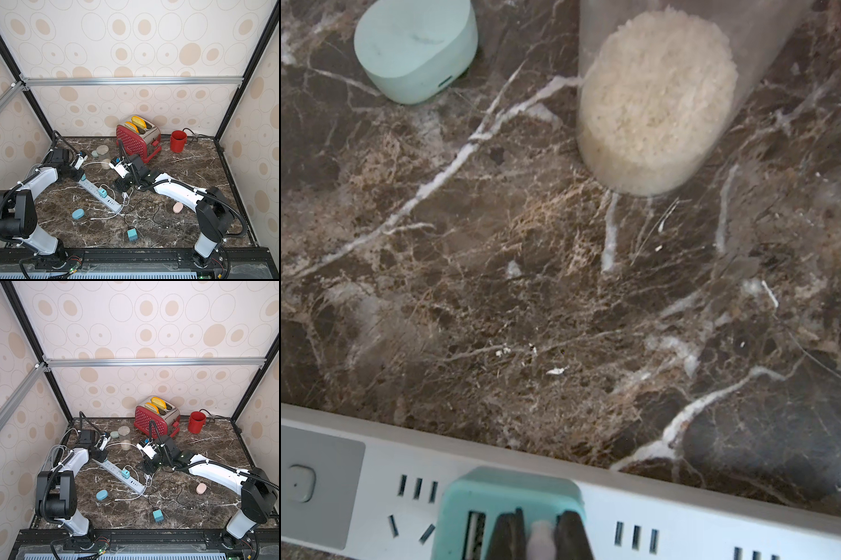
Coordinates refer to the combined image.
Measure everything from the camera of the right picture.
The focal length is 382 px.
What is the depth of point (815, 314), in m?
0.172
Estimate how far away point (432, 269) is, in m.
0.189
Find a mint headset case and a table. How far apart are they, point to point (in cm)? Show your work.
Mint headset case: pixel (414, 40), depth ~ 17.5 cm
Table: pixel (527, 305), depth ~ 18.3 cm
Offset in the image plane ~ 12.5 cm
Depth offset = 18.3 - 17.5 = 0.8 cm
Total distance = sqrt(offset in the image plane**2 + depth offset**2) = sqrt(12.5**2 + 0.8**2) = 12.5 cm
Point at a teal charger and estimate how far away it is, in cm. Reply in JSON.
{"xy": [508, 491], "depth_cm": 10.9}
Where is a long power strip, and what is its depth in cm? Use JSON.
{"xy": [692, 524], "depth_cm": 13.9}
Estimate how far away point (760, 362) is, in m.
0.172
